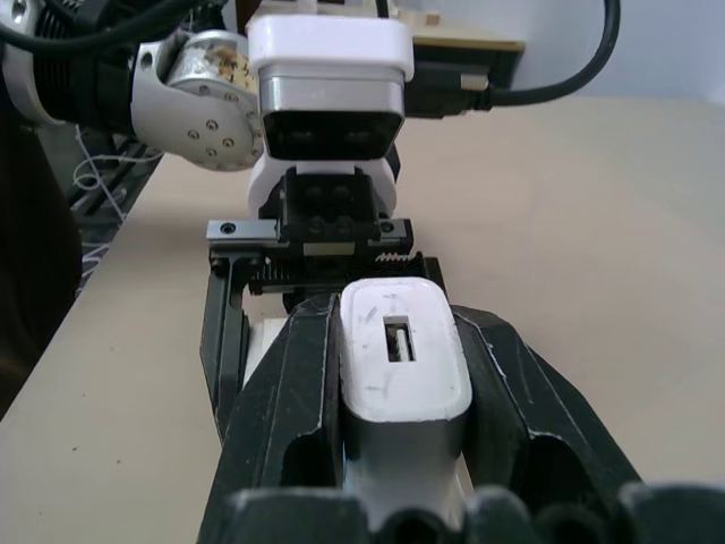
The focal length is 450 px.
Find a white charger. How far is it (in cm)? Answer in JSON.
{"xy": [390, 353], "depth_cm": 8.2}
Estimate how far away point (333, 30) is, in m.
0.127
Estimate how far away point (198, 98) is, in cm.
22.1
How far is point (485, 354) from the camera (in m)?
0.071
